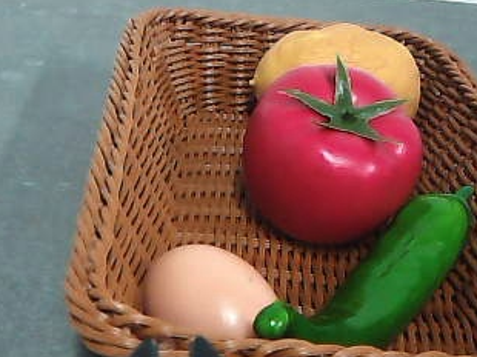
If the green pepper at (414, 253) got shoved away from the tomato at (333, 153), would it move to the right from the camera's view? Yes.
If x runs from the photo's left edge rightward, is the tomato at (333, 153)'s x minus the green pepper at (414, 253)'s x positive? No.
